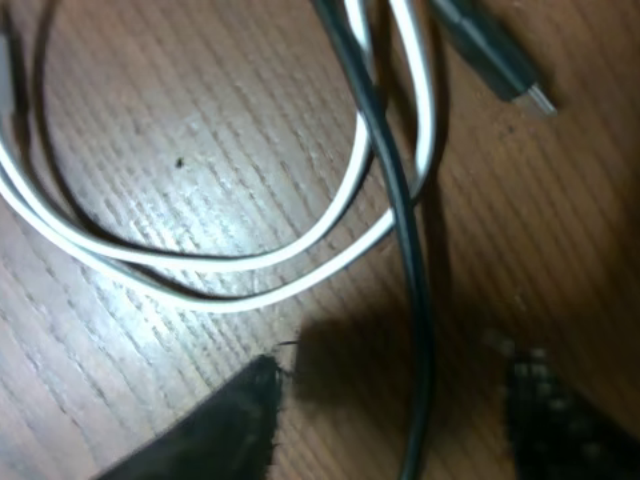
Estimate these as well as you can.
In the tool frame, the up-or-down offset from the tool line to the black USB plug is 7.0 cm up.
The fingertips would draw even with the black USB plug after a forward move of 2.0 cm.
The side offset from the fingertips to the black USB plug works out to 2.0 cm right.
